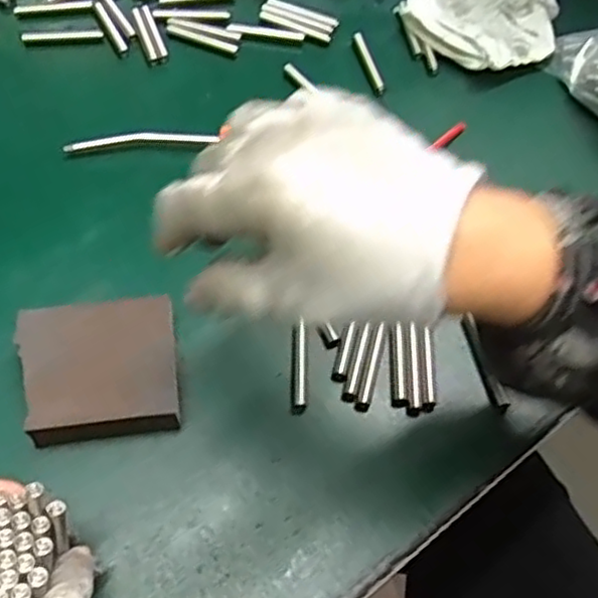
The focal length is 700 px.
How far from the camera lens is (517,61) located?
506 mm

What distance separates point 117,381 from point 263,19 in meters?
0.317

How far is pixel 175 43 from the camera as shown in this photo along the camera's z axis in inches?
20.35

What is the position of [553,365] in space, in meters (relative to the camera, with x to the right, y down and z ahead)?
(0.090, 0.024, 0.254)

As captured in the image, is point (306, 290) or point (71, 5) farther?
point (71, 5)

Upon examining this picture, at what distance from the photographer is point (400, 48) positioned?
52.9cm

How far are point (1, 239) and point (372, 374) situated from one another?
0.240m

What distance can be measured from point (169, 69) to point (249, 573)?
34.8 centimetres

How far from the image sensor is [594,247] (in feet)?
0.777

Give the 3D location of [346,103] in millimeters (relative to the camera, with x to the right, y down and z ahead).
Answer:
(18, -76, 270)

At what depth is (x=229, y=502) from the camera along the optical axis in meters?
0.355

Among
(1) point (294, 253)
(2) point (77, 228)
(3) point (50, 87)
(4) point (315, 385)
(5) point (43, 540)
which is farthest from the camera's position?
(3) point (50, 87)

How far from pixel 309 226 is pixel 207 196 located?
0.040 metres

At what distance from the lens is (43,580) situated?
28.6 cm

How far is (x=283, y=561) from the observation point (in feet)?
1.122

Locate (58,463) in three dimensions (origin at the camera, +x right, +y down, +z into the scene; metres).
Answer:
(-0.124, 0.085, 0.361)

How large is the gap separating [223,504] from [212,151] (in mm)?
182

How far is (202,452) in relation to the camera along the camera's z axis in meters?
0.368

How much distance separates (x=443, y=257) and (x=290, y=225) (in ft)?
0.166

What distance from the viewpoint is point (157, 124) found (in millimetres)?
470

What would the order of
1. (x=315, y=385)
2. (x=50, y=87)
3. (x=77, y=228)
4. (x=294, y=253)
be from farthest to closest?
(x=50, y=87), (x=77, y=228), (x=315, y=385), (x=294, y=253)

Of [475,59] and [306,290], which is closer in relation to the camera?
[306,290]

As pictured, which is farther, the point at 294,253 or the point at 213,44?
the point at 213,44
